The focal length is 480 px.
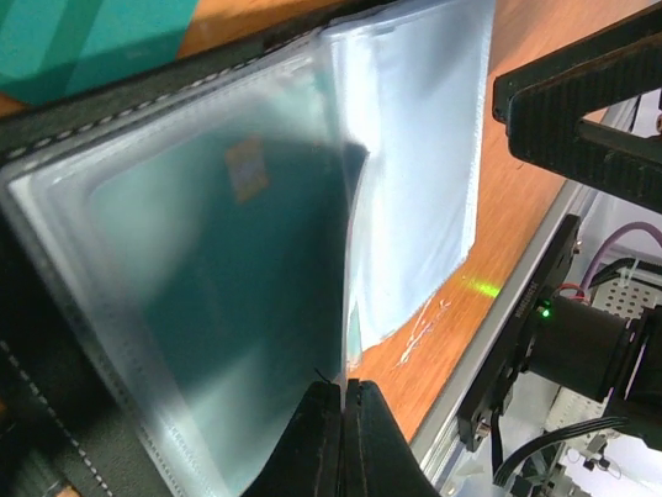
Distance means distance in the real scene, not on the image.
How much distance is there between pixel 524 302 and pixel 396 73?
0.899ft

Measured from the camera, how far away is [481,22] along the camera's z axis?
0.128 meters

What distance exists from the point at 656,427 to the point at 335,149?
0.289 metres

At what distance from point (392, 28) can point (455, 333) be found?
18.7cm

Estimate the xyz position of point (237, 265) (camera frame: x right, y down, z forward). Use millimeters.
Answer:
(-18, 3, 93)

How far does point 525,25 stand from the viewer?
190 mm

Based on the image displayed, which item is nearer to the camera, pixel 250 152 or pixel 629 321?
pixel 250 152

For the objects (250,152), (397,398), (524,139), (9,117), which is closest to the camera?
(9,117)

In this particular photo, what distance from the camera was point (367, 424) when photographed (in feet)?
0.241

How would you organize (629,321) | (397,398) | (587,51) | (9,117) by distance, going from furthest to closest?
(629,321) > (397,398) > (587,51) > (9,117)

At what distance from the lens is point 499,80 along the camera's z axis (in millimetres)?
160

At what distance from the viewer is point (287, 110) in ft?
0.299

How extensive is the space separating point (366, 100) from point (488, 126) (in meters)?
0.106

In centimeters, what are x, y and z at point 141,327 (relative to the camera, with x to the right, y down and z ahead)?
(-3.1, 1.3, 8.0)

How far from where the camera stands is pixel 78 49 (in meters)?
0.065

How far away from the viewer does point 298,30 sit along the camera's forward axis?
0.092 metres

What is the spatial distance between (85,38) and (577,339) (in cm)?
34.3

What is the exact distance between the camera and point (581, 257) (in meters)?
0.487

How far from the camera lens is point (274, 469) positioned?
0.203 feet

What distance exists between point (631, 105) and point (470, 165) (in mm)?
438

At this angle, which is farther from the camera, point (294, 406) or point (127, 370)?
point (294, 406)

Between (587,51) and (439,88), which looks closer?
(439,88)

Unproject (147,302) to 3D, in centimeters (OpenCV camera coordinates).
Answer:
(-3.0, 0.9, 8.0)
